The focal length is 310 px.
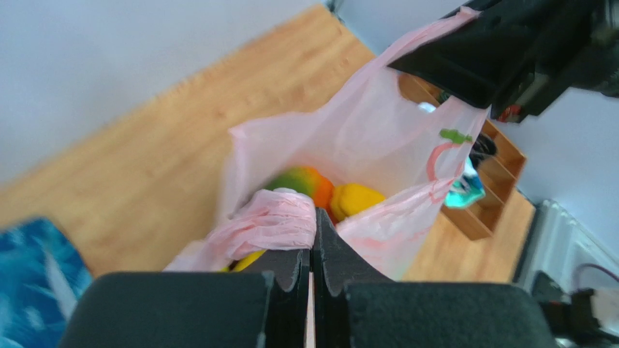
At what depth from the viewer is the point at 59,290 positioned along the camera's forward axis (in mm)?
360

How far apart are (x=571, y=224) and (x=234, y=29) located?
883 millimetres

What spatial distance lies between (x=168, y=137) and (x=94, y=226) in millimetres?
160

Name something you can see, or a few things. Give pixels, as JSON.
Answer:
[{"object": "plastic bag", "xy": [363, 137]}]

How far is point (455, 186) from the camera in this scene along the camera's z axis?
0.577 metres

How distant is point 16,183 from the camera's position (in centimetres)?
39.1

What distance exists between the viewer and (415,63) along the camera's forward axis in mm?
226

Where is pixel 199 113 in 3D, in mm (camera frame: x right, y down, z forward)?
(-189, -105, 519)

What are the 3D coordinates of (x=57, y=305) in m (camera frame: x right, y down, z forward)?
(-0.289, 0.144, 0.350)

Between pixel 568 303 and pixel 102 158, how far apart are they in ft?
2.574

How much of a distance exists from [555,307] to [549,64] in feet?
1.881

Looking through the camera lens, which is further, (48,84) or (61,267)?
(61,267)

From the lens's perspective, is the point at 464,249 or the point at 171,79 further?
the point at 464,249

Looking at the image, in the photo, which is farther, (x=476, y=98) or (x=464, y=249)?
(x=464, y=249)

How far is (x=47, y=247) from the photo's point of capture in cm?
36.7

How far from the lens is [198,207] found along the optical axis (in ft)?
1.515

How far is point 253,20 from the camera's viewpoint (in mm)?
572

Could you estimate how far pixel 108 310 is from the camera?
0.031m
